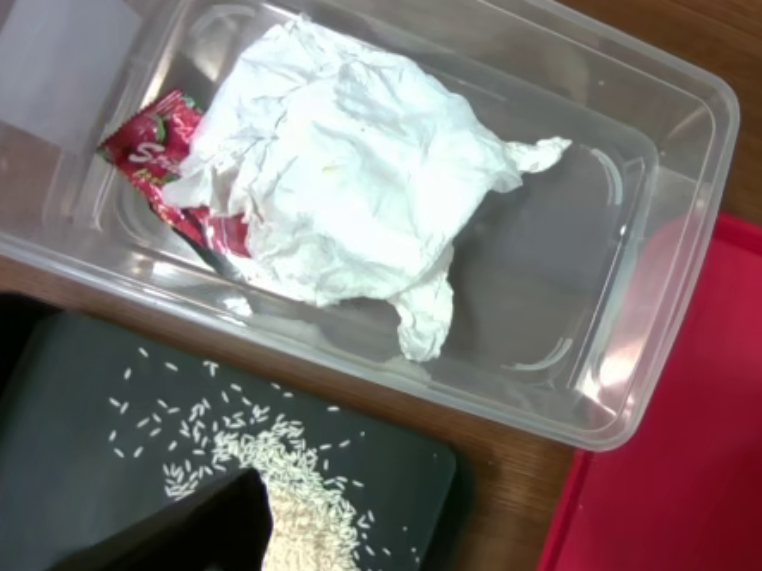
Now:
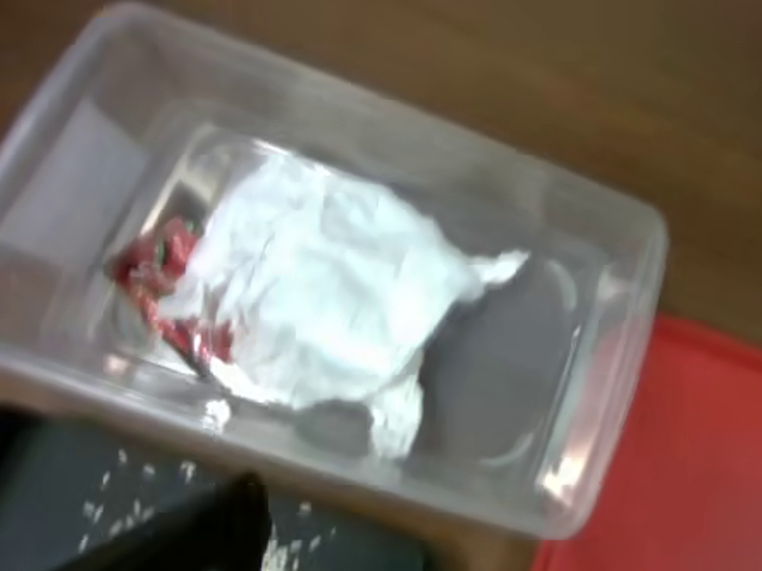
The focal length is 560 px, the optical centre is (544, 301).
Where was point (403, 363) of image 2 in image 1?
[432, 259]
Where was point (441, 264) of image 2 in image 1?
[473, 148]
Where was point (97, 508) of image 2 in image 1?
[122, 404]
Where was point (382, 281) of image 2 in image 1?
[408, 167]
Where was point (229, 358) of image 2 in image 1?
[245, 250]
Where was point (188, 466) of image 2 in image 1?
[210, 364]
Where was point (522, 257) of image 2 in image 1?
[563, 143]
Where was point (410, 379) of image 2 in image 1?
[439, 276]
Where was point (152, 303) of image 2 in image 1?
[156, 189]
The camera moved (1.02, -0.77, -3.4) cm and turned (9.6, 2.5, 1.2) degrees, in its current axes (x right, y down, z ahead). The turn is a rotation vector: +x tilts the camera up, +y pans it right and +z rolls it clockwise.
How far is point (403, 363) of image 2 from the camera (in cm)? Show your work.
In image 1: (432, 259)
Lens distortion: small
With the camera's turn undone = (432, 259) rotated by (-9.6, -2.5, -1.2) degrees = (406, 356)
Parallax in y = 356 - 363 = -7 px, too small to triangulate
Estimated depth ≈ 33.6 cm
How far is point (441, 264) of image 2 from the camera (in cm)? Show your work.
In image 1: (473, 148)
Lens distortion: small
With the camera's turn undone = (473, 148) rotated by (-9.6, -2.5, -1.2) degrees = (448, 246)
Parallax in y = 246 - 264 = -18 px
Pixels from centre = 246 - 301 = -55 px
Depth = (focal length * move down - pixels from centre * move ahead) / parallax = (560 * (-0.77) - (-55) * (-3.4)) / (-18) = (-431.2 - 187) / (-18) = -618.2 / (-18) = 34.3 cm
